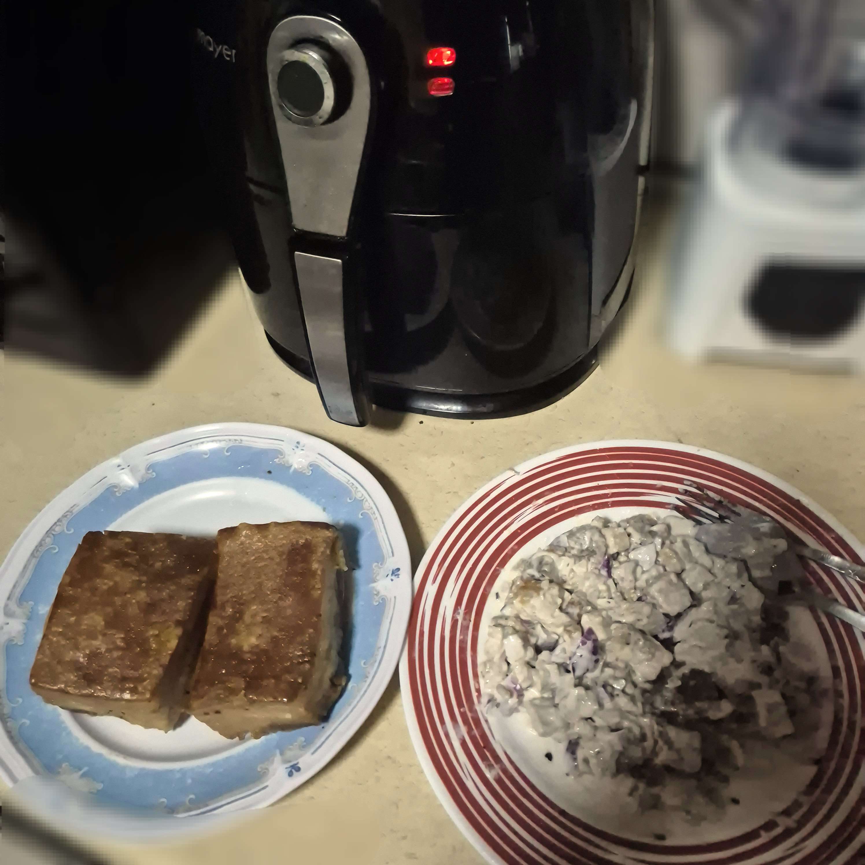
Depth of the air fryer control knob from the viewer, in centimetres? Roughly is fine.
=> 64
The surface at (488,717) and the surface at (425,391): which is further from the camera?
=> surface at (425,391)
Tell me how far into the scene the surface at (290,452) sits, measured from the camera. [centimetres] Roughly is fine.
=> 89
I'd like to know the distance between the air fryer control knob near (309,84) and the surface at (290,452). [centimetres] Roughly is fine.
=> 34
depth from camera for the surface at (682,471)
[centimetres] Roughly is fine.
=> 83
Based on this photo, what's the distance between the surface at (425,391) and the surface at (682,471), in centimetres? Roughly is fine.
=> 22
